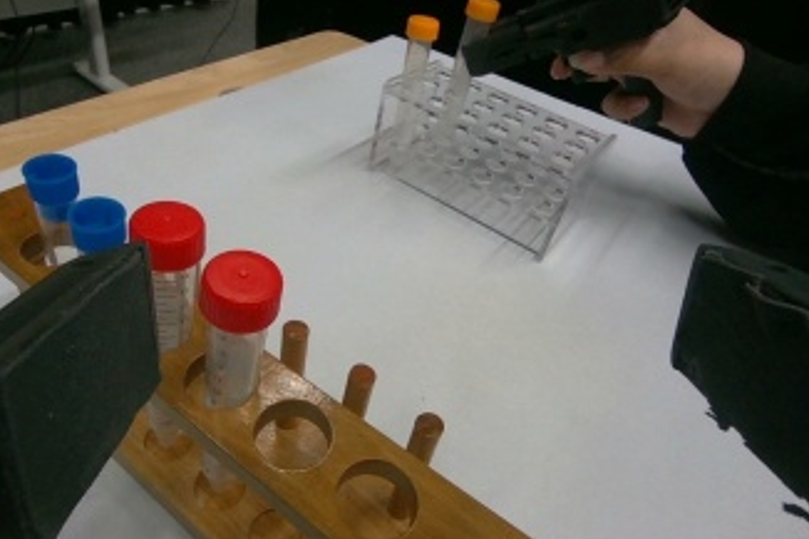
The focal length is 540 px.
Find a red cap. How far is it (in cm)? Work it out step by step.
Location: (241, 281)
Opposite edges: (202, 291), (281, 291)
Size in pixels = 281 − 202 = 79 px
Actual size ≈ 2.0 cm
Depth = focal length × actual size / size in pixels = 540 × 2.0 / 79 = 13.7 cm
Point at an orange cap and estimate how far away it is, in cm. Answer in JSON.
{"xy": [420, 28], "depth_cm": 36.2}
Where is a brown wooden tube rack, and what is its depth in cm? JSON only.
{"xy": [333, 515], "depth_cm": 14.1}
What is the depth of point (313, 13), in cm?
154.7
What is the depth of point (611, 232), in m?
0.416
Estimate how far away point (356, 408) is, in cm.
19.6
